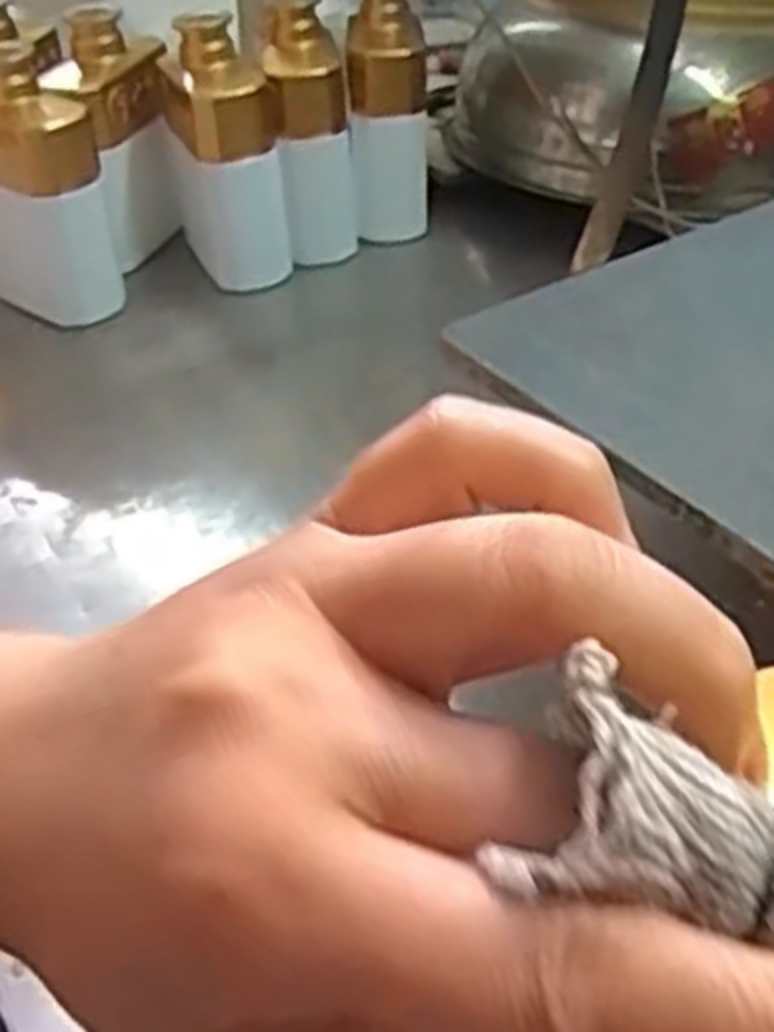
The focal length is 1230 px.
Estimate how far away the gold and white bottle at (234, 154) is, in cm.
79.8
